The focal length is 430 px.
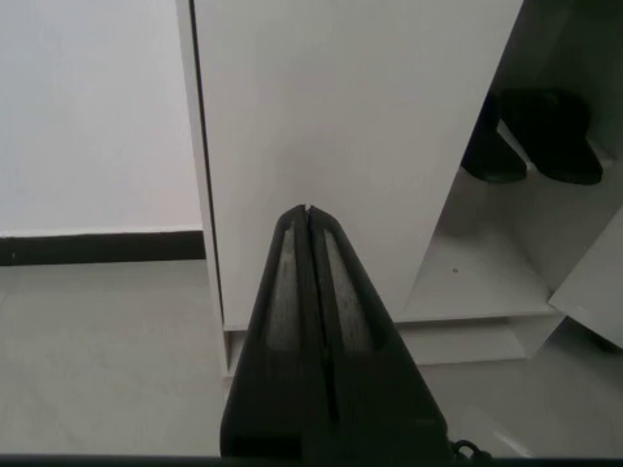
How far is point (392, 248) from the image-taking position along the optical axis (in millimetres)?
445

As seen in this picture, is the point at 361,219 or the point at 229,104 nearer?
the point at 229,104

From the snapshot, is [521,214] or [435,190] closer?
[435,190]

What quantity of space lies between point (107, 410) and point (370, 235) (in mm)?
432

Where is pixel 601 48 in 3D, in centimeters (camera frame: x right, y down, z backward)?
(33.0, -21.2, -51.6)

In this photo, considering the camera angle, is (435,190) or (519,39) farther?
(519,39)

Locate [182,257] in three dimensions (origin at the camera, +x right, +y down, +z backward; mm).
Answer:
(-227, 42, -729)

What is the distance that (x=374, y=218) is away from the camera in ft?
1.342

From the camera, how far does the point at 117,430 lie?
53.5 cm

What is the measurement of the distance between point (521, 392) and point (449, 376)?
10.1cm

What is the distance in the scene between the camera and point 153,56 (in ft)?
1.675

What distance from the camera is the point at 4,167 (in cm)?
57.5

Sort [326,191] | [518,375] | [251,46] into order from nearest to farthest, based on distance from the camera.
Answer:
[251,46], [326,191], [518,375]

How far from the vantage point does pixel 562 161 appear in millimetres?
471

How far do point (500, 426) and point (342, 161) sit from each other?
0.468m

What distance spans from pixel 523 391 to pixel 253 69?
1.968 feet

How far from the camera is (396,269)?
46.8cm

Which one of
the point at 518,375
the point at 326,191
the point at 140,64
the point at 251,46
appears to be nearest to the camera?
the point at 251,46

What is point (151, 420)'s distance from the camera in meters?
0.549

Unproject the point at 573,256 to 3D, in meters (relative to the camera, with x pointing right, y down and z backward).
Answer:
(0.332, 0.029, -0.568)

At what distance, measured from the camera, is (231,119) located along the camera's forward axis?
1.001 feet

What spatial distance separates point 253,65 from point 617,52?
1.437ft

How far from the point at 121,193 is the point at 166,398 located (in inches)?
12.35
